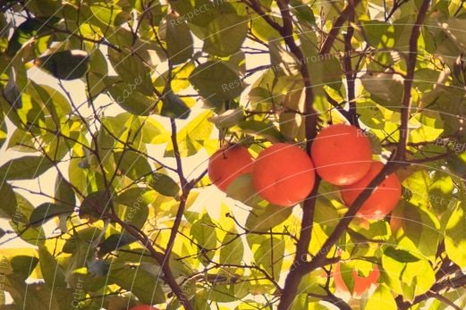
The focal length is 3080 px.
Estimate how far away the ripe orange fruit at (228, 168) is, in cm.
379.9
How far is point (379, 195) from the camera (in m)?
3.77
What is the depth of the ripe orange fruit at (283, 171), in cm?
372.1
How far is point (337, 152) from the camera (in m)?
3.73
